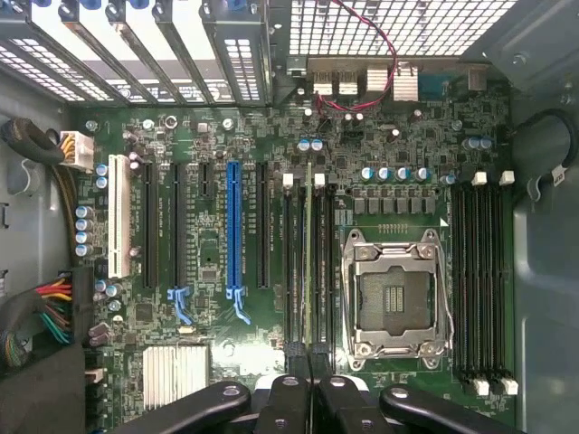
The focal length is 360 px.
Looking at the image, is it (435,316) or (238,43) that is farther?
(435,316)

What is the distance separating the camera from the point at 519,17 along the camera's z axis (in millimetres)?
180

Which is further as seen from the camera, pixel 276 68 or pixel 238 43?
pixel 276 68

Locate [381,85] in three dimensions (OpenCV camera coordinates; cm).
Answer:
(6.2, -9.1, 23.8)

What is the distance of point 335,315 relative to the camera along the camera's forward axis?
26.1 cm

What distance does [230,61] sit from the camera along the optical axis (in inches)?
7.62

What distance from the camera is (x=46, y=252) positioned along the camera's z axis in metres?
0.237

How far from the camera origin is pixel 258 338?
0.854ft

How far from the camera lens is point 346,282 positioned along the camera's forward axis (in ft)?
0.852

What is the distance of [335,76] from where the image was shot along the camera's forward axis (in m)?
0.253

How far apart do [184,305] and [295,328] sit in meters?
0.082

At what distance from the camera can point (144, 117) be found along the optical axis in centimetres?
26.3

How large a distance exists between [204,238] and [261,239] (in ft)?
0.136

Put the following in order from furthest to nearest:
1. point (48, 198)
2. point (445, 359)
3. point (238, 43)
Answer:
point (445, 359) > point (48, 198) > point (238, 43)

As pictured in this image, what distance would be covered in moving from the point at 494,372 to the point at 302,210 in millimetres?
183

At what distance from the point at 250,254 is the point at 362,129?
0.124 metres

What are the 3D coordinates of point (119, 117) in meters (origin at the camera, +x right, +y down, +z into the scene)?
(-0.126, -0.077, 0.263)

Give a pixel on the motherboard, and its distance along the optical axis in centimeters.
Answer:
(204, 262), 26.1 centimeters
